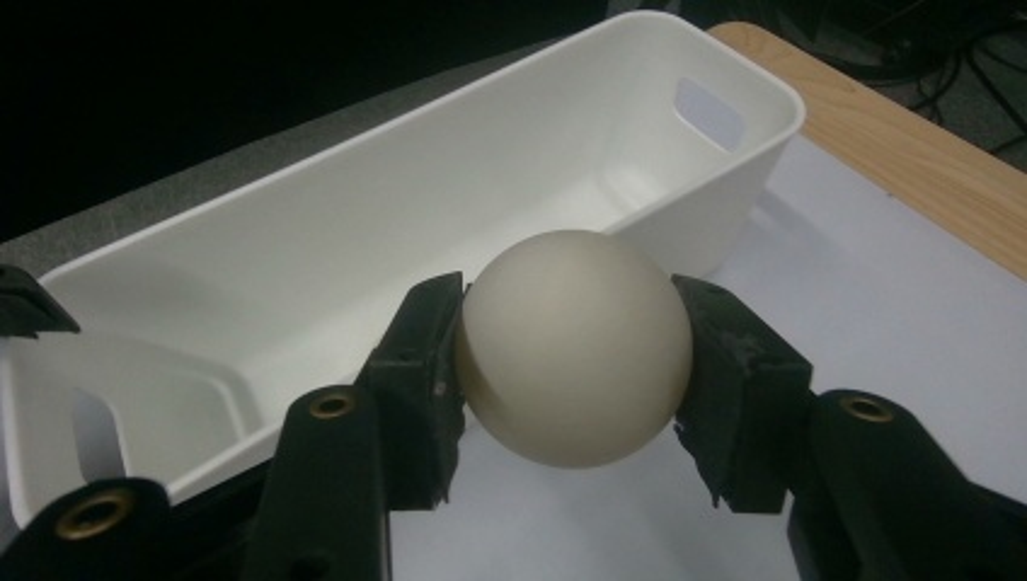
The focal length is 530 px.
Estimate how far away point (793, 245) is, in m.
0.277
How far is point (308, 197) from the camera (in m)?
0.207
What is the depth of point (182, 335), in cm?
22.1
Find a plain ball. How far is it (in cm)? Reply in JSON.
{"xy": [572, 357], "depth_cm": 7.9}
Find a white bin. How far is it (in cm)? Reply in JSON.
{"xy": [618, 139], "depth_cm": 28.8}
